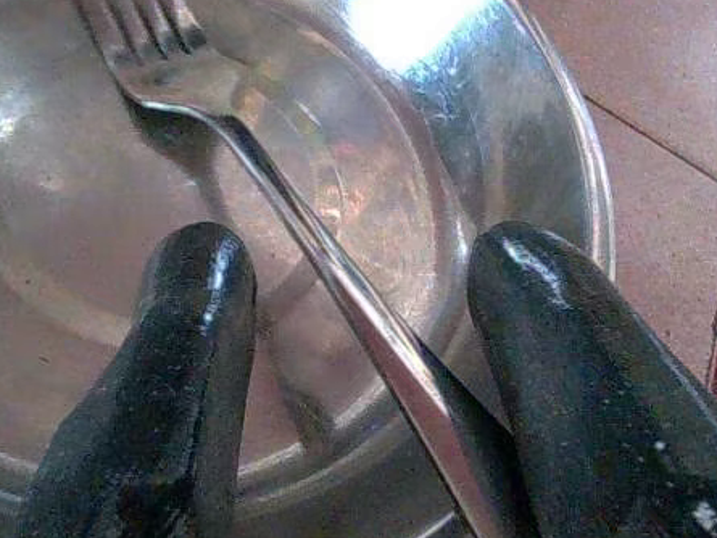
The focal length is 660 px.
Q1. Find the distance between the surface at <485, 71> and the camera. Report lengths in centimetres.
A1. 16.1 cm

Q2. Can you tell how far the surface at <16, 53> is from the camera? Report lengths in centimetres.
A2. 14.4 cm

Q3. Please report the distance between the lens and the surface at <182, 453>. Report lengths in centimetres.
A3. 6.0 cm

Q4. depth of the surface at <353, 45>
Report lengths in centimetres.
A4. 17.1 cm

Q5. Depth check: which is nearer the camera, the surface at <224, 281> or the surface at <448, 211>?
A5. The surface at <224, 281>

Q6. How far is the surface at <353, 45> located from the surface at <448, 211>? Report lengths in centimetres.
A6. 5.3 cm

